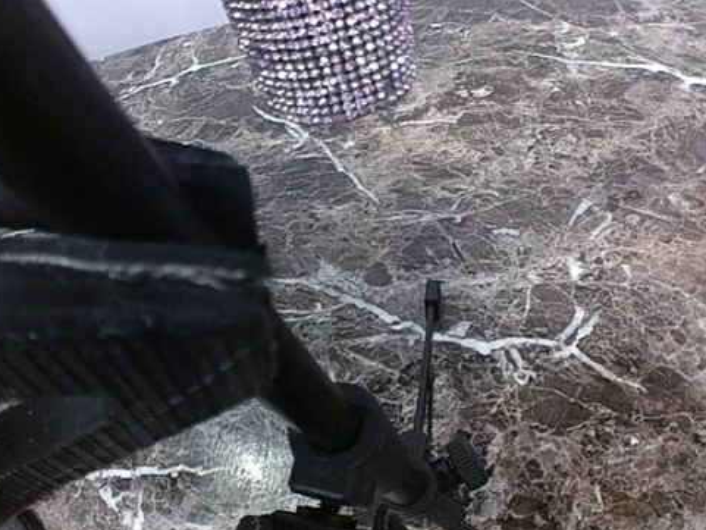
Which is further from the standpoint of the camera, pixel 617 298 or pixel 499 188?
pixel 499 188

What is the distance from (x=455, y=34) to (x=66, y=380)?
444 millimetres

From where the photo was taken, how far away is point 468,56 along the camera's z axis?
386 millimetres

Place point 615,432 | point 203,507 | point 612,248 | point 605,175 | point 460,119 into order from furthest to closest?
point 460,119, point 605,175, point 612,248, point 203,507, point 615,432

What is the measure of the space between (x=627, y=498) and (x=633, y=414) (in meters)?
0.041

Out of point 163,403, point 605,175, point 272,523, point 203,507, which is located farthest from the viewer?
point 605,175

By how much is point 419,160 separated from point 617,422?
208 millimetres

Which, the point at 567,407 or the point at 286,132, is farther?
the point at 286,132

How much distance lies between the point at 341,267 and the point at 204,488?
15.2 cm

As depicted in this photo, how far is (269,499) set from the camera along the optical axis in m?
0.238

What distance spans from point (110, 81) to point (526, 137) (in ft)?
1.603

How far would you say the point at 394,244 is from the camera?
12.00 inches

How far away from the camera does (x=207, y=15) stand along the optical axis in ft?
1.838

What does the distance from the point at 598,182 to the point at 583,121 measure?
2.24 inches

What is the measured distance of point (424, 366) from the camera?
25.0cm

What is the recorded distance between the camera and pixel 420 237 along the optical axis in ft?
0.992

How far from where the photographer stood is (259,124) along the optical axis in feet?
1.329

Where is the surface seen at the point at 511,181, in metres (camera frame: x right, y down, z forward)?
(0.101, -0.053, 0.308)

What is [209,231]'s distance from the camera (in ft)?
0.153

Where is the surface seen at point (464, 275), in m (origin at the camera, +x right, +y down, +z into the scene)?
(0.063, 0.006, 0.281)

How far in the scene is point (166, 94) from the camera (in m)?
0.479

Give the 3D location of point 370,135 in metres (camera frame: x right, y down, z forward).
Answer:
(0.013, -0.095, 0.362)

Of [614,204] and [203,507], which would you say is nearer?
[203,507]
